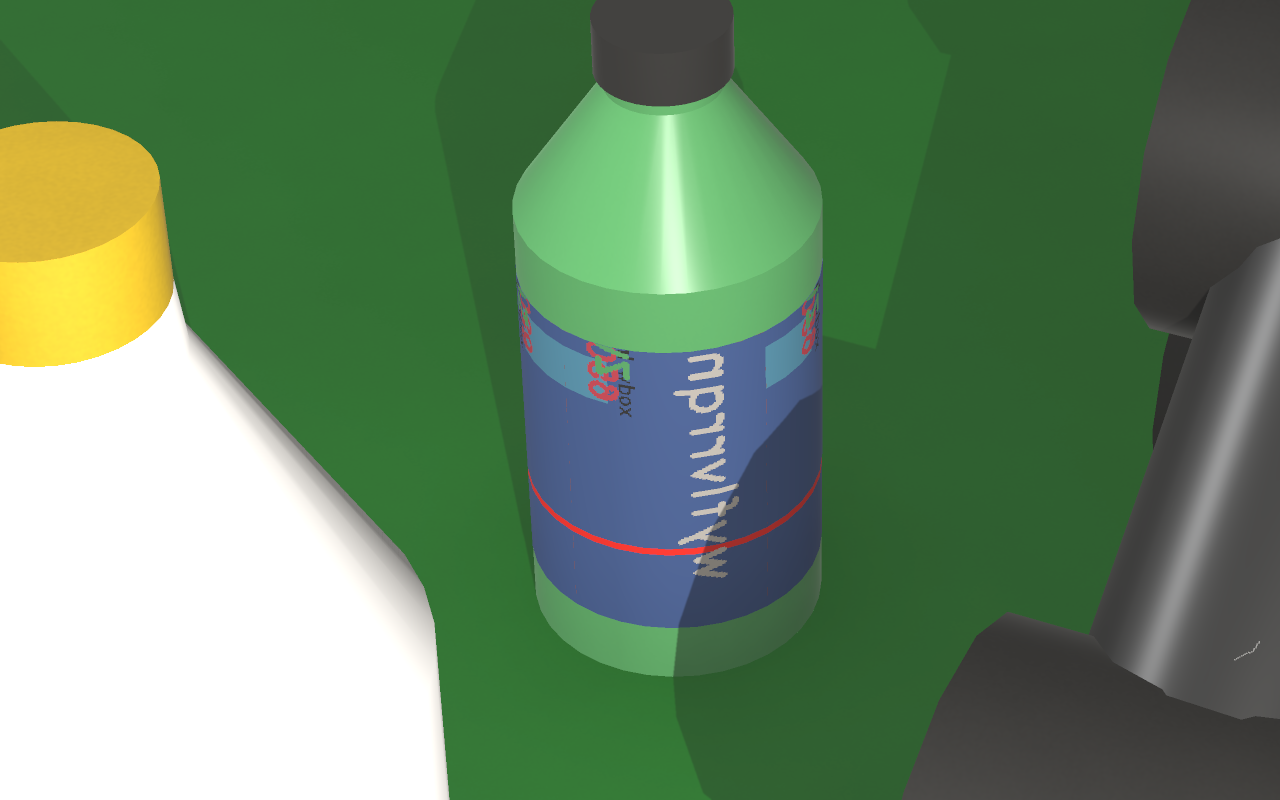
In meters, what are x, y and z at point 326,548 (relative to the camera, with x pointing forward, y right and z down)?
(0.479, -0.041, 0.019)

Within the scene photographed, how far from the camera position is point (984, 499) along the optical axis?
34.58 inches

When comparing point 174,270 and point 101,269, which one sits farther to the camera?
point 174,270

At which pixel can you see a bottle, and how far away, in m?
(671, 355), 0.775 m

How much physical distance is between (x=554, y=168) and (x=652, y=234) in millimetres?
29

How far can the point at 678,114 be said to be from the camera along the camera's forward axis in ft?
2.499

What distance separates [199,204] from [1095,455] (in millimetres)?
256

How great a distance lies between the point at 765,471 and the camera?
2.636 ft

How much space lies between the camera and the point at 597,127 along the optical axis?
0.768 m

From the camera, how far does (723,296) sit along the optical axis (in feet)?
2.519

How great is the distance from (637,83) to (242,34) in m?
0.317

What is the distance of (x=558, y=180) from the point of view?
0.776 meters

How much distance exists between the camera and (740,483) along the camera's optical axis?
2.629ft

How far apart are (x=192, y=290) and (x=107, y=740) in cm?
50.1

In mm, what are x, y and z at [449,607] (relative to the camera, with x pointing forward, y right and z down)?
(853, -44, 48)

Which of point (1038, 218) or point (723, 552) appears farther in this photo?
point (1038, 218)

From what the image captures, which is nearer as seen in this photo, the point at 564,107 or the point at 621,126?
the point at 621,126

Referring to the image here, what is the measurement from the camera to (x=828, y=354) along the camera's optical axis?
0.924 metres
